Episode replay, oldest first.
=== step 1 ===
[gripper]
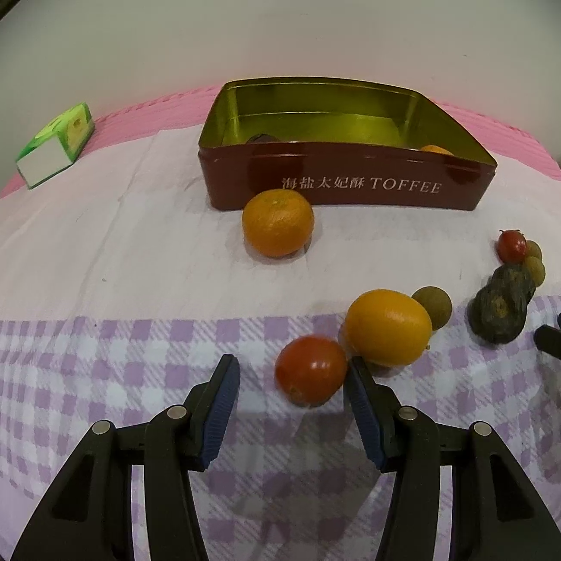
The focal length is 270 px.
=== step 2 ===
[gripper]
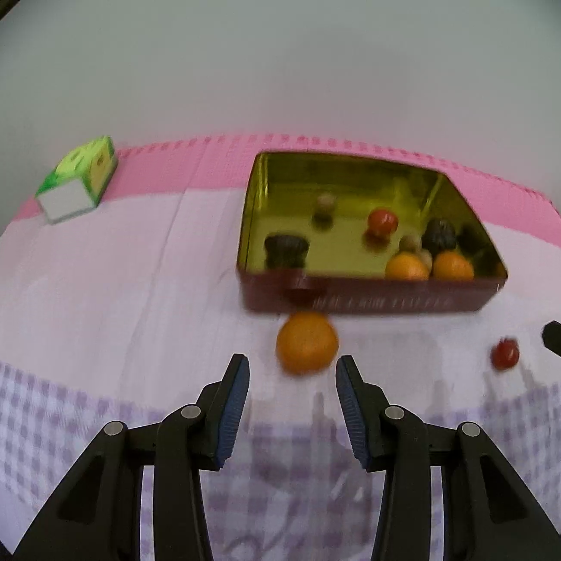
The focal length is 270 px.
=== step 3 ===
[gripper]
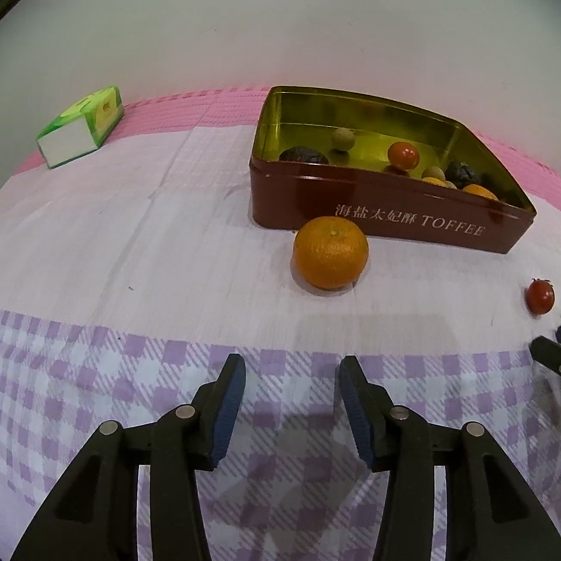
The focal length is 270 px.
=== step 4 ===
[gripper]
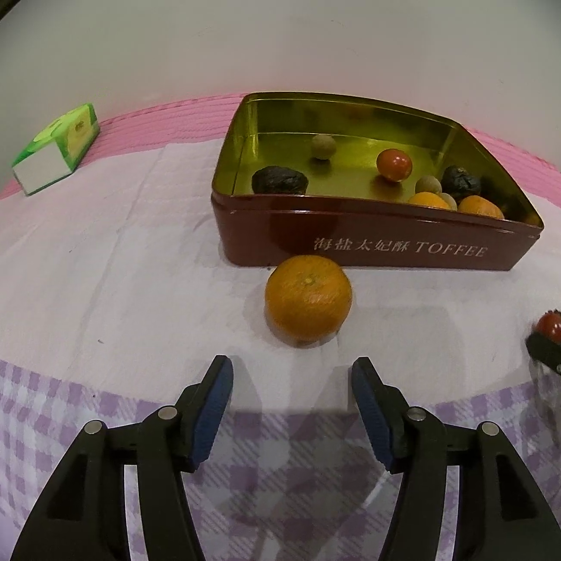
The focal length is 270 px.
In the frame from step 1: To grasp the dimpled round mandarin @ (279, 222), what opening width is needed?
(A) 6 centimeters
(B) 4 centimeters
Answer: B
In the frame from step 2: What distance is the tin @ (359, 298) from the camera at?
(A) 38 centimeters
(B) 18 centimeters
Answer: B
